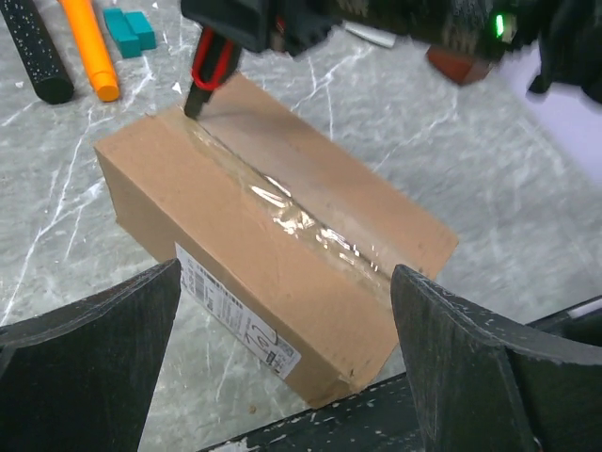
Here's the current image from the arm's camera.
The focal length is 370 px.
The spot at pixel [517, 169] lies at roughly 562 mm from the camera.
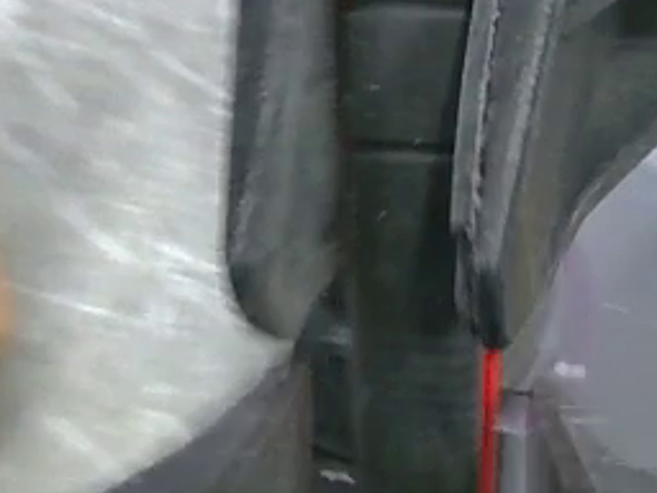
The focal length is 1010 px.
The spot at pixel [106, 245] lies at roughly 494 mm from the camera.
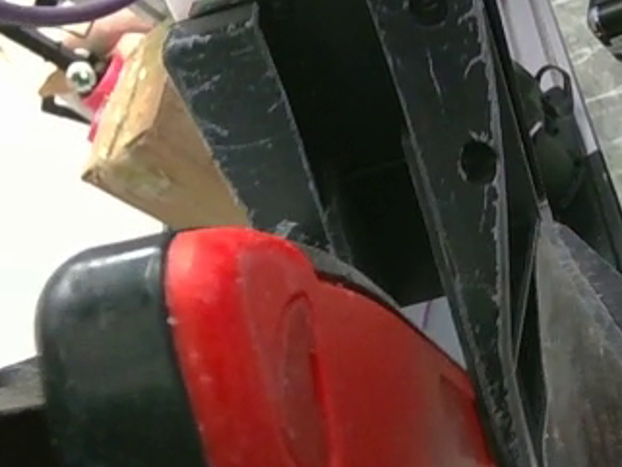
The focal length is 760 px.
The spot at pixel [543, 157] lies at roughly 521 mm from the camera.
